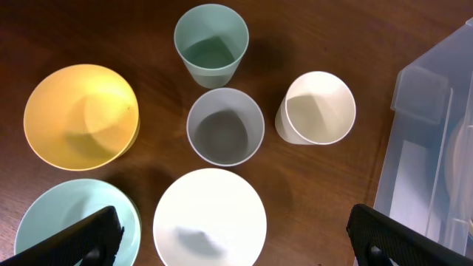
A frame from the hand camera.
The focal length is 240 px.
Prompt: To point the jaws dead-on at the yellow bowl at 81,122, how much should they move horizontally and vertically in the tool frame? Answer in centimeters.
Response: 19.6 cm left; 4.7 cm down.

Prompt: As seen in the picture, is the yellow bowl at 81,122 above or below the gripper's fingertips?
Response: Above.

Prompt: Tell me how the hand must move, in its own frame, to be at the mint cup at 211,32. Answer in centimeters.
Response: 3.2 cm left; 5.5 cm up; 24.5 cm forward.

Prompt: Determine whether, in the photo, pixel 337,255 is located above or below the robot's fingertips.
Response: Below.

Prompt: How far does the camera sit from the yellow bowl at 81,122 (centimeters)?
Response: 30.0 cm.

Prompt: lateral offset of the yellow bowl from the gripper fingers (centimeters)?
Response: 19.6 cm left.

